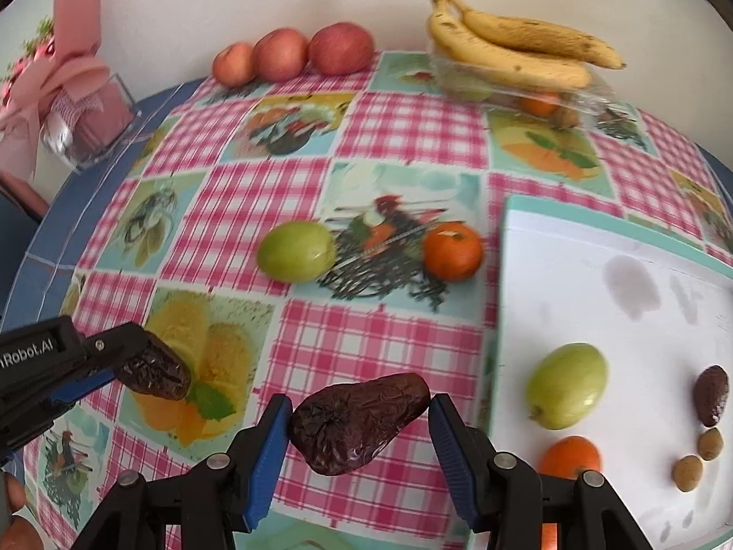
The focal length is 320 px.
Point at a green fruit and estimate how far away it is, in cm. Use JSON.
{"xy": [566, 385], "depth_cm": 11.8}
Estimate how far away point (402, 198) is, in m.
0.208
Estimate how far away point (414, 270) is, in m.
0.190
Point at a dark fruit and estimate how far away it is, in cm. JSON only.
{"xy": [343, 425], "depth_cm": 10.0}
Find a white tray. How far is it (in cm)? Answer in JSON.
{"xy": [563, 254], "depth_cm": 17.4}
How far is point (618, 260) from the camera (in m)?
0.166
